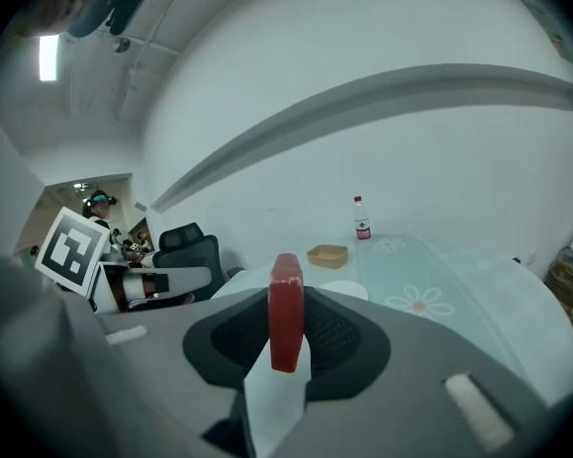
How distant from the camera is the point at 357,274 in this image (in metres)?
0.460

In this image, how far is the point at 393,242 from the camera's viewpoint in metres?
0.582

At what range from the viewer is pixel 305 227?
947 millimetres

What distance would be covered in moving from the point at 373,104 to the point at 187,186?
1.900 meters

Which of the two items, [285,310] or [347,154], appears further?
[347,154]

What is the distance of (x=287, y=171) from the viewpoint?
0.902 meters

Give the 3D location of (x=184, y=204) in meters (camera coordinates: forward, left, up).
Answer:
(1.669, 1.287, 0.295)

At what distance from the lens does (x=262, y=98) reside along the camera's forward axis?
2.184 feet

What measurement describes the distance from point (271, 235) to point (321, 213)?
1.369 ft

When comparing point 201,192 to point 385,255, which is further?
point 201,192

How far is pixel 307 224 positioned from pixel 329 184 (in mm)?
280

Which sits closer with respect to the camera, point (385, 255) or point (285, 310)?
point (285, 310)

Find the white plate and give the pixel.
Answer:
(346,290)

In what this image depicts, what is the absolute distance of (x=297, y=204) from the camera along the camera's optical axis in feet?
3.056

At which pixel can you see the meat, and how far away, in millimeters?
(285,311), 90 millimeters

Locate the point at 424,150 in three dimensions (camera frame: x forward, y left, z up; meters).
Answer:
(0.512, -0.675, 0.373)

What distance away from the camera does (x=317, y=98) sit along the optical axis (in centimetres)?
57.5

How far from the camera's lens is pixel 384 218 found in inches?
27.69

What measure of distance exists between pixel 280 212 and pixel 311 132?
543mm
